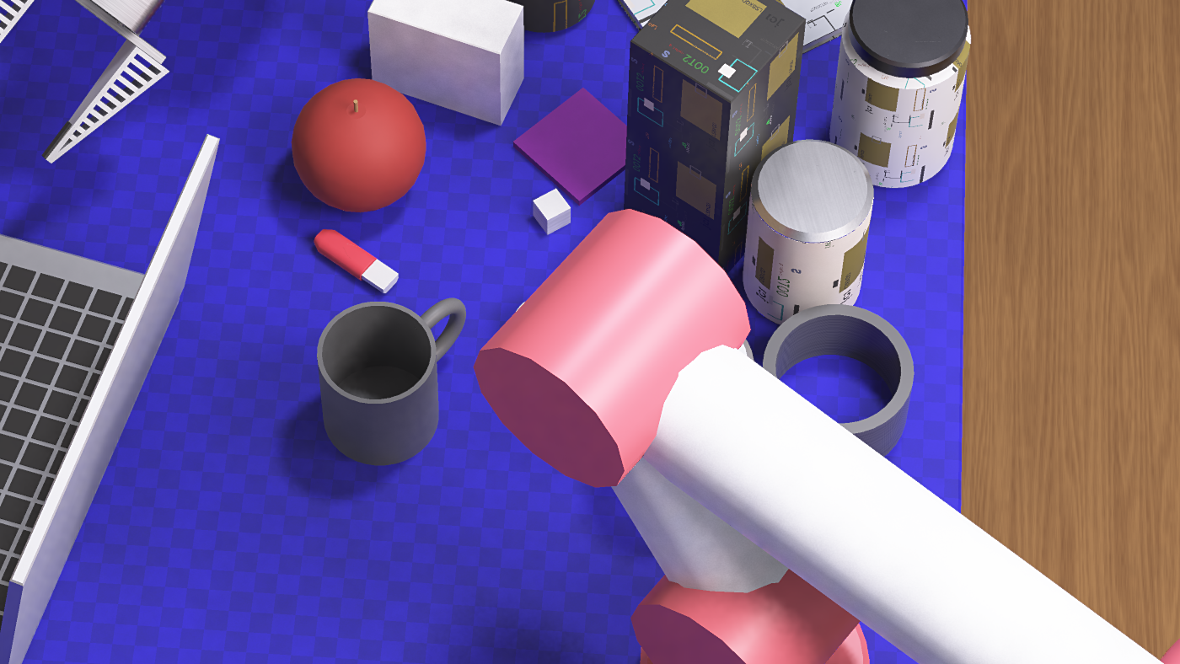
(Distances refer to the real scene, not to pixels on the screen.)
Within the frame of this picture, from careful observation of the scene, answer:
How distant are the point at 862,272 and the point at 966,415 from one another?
0.737 m

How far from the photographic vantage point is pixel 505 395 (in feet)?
6.448

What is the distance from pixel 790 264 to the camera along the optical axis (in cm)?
223.2

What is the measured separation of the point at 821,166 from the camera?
223.0 cm

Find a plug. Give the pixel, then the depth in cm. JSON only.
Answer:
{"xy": [355, 259], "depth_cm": 230.7}

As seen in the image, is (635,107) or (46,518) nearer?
(46,518)

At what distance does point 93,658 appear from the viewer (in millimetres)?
2177

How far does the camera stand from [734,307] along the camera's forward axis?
6.421 feet

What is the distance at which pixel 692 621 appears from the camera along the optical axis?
2.017 meters

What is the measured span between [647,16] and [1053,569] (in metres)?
0.742

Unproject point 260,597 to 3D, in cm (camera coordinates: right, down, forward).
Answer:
(-19.7, 15.8, 219.9)

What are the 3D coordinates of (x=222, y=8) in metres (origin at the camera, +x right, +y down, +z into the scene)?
(-0.241, -0.212, 2.419)

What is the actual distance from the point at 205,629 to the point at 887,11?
21.99 inches

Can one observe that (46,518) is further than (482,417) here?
No

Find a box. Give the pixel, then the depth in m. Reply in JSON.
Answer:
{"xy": [709, 114], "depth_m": 2.163}

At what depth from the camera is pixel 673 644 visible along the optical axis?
205.7 cm

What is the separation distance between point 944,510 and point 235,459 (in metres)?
0.489

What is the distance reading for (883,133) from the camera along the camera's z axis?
90.42 inches
